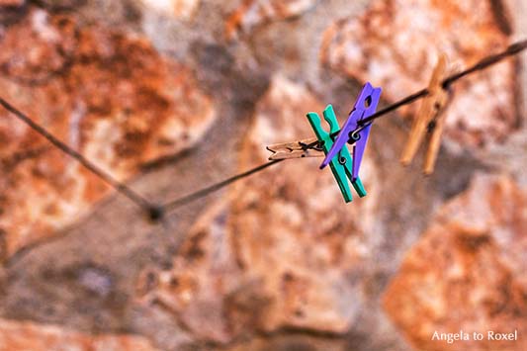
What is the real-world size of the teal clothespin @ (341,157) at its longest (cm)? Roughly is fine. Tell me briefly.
Around 6 cm, longest side.
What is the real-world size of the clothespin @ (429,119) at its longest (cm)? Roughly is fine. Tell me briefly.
Around 8 cm, longest side.
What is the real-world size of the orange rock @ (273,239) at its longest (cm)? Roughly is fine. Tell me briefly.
Around 23 cm, longest side.
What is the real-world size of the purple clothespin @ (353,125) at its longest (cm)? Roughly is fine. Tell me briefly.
Around 6 cm, longest side.
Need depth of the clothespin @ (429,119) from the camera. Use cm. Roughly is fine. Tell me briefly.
62 cm or so.
